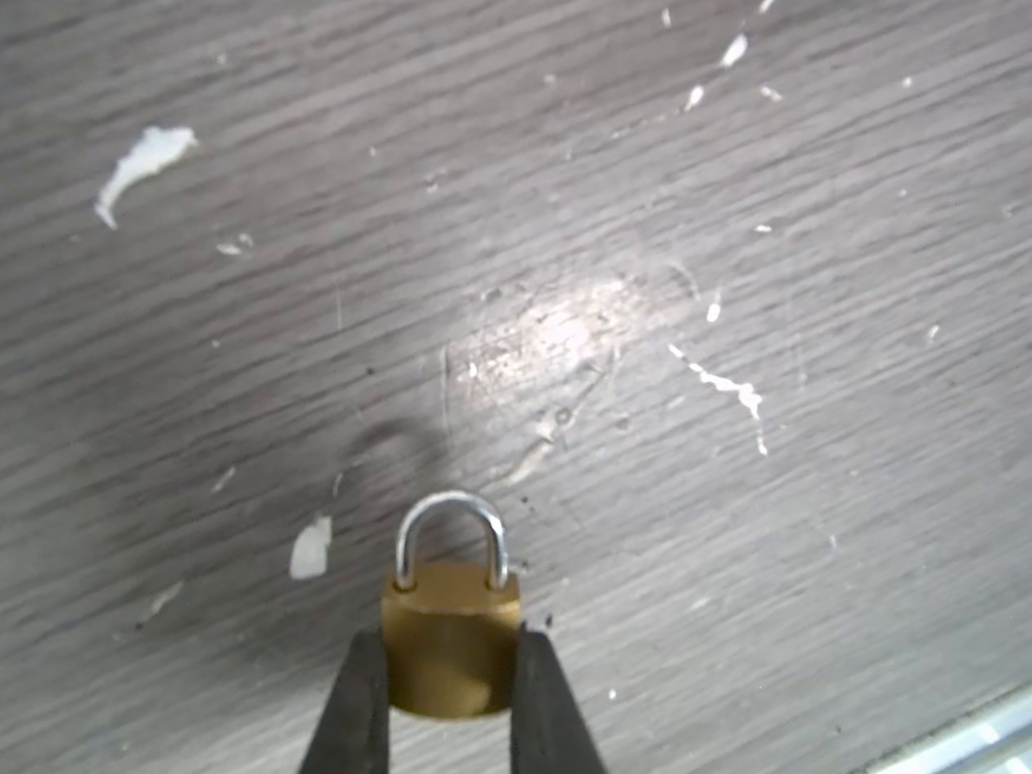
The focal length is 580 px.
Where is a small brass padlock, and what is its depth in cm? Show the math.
Position in the image: (449, 603)
Edge pixels: (382, 605), (519, 605)
Size in the image = 519 - 382 = 137 px
Physical size ≈ 2.1 cm
Distance = focal length × physical size / size in the image = 580 × 2.1 / 137 = 8.9 cm
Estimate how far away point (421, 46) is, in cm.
8.0
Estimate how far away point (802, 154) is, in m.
0.10
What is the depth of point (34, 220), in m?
0.08
